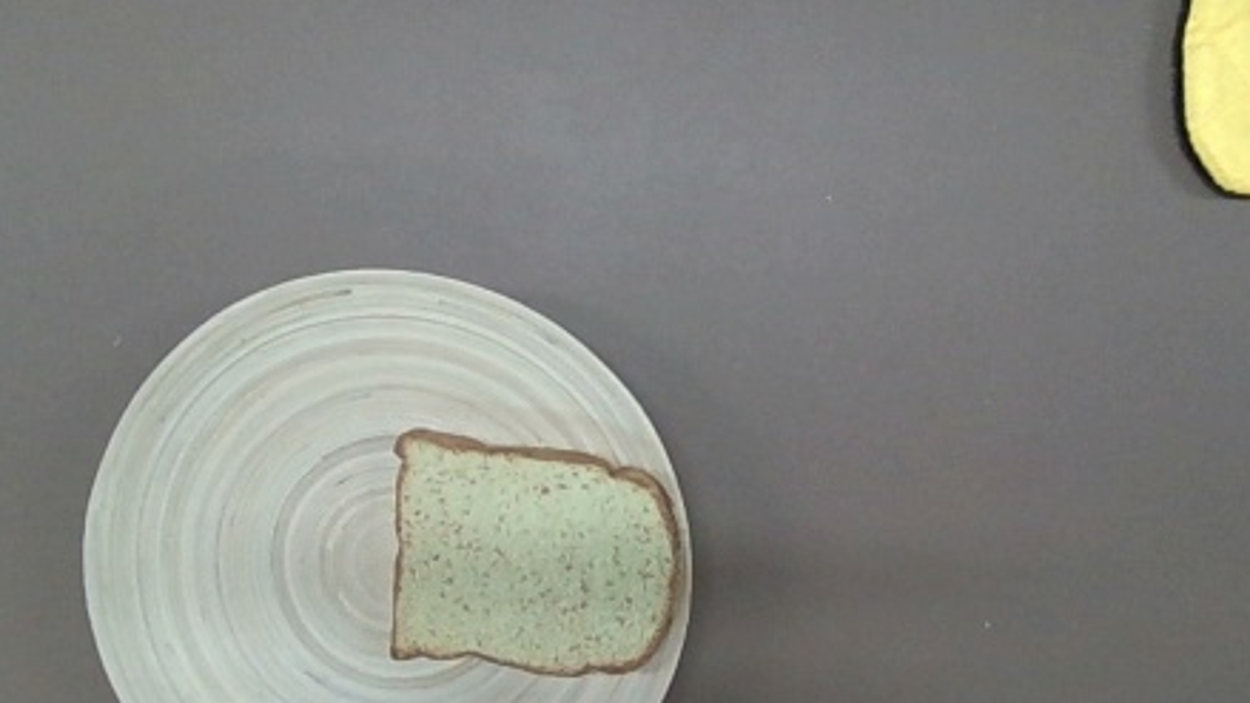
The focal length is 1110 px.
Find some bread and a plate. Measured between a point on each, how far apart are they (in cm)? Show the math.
Bread: at (539, 556), depth ~ 53.3 cm
Plate: at (240, 513), depth ~ 56.2 cm
Difference across the image ~ 15.5 cm
Depth difference = 56.2 - 53.3 = 2.9 cm
Total distance = sqrt(difference across the image**2 + depth difference**2) = sqrt(15.5**2 + 2.9**2) = 15.8 cm
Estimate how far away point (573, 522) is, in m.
0.527
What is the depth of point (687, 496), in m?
0.573
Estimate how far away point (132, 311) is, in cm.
57.1
